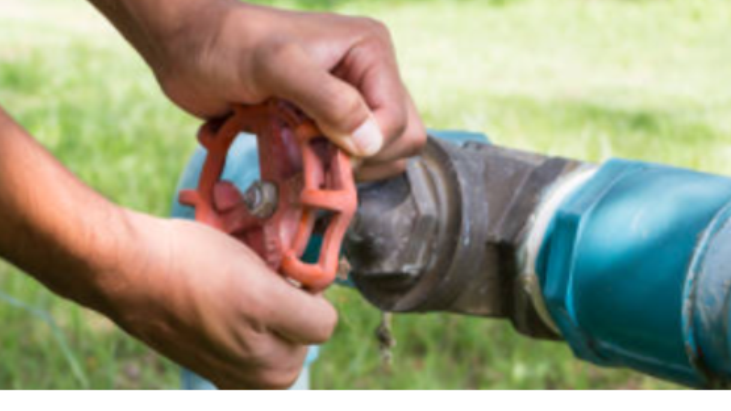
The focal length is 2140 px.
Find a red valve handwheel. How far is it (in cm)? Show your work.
Position in the image: (292, 183)
Endpoints: (231, 116), (334, 279)
Size in pixels = √((334 - 231)² + (279 - 116)²) = 193 px
Actual size ≈ 9.5 cm
Distance from the camera = focal length × actual size / size in pixels = 2140 × 9.5 / 193 = 105.3 cm
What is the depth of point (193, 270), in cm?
99.5
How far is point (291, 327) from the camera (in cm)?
102.6
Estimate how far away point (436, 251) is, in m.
1.11
